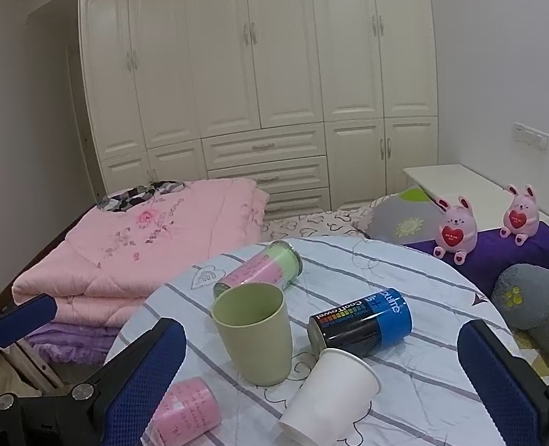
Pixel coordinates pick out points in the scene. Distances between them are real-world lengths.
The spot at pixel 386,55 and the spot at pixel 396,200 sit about 1.037m from each other.
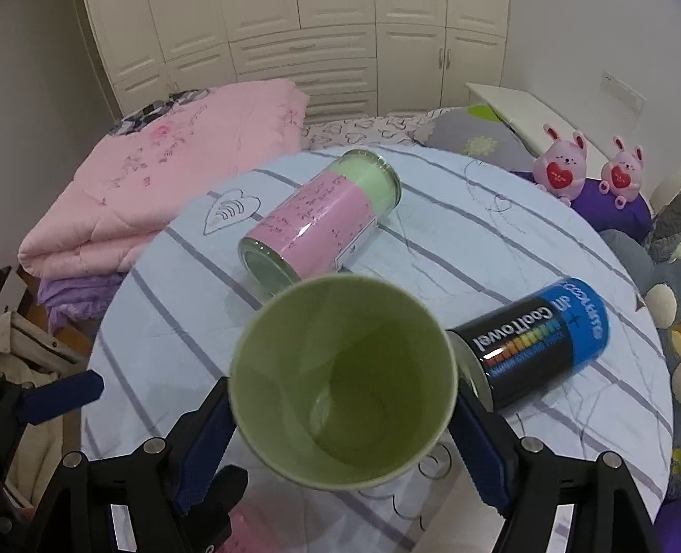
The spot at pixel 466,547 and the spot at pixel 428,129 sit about 1.307m from each other.
